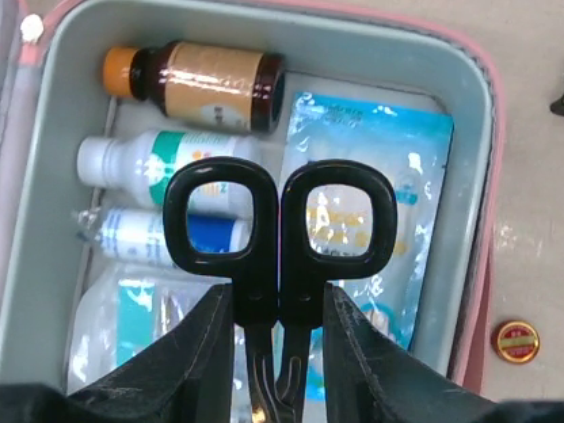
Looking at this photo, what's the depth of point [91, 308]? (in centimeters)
30.1 cm
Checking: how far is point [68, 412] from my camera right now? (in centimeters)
3.9 cm
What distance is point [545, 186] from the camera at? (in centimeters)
31.6 cm
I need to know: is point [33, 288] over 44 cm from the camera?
no
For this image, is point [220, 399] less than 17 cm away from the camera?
yes
